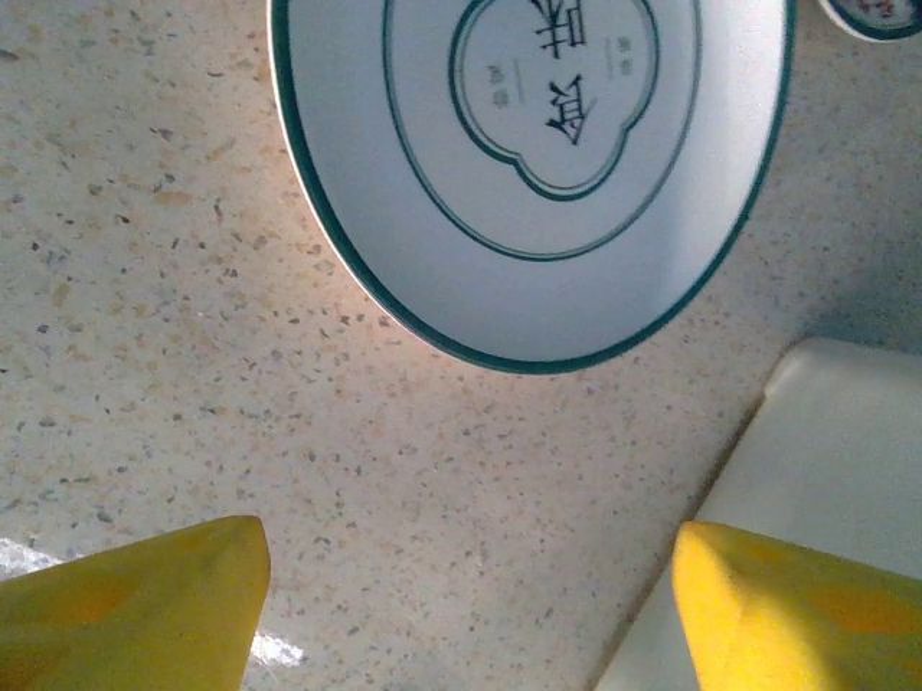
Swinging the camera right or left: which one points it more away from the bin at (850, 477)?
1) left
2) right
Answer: 1
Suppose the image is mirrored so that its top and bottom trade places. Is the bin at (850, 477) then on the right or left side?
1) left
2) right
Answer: 2
